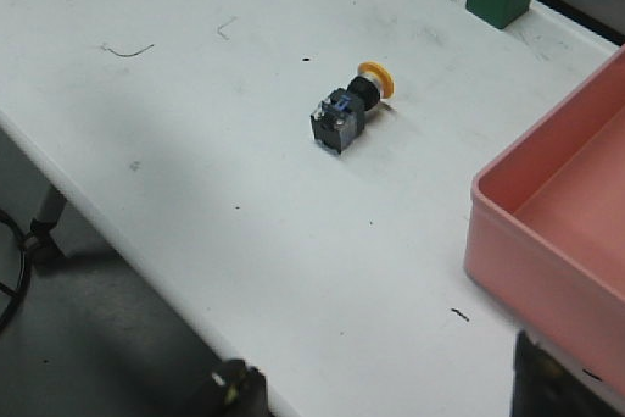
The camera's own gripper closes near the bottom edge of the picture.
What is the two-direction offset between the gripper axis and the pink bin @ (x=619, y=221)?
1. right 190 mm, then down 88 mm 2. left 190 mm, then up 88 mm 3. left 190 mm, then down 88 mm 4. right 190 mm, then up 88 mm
1. right 190 mm, then down 88 mm
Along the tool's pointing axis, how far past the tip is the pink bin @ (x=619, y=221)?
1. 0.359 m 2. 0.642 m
1. 0.359 m
